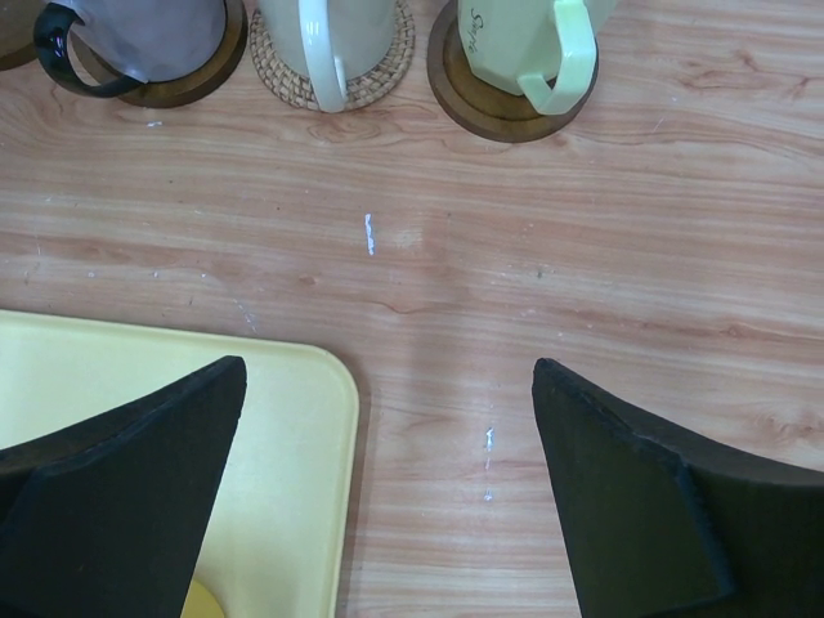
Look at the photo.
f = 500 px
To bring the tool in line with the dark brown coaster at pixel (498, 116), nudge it right.
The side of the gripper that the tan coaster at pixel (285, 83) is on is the left.
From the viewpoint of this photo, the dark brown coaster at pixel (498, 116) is 31.1 cm away.
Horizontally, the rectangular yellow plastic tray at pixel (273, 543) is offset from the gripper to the left.
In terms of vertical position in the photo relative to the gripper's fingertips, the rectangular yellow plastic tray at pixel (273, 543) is further down.
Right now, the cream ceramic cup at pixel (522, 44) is 19.1 cm from the gripper tips.
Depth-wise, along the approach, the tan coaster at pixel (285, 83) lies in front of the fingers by 23.2 cm.
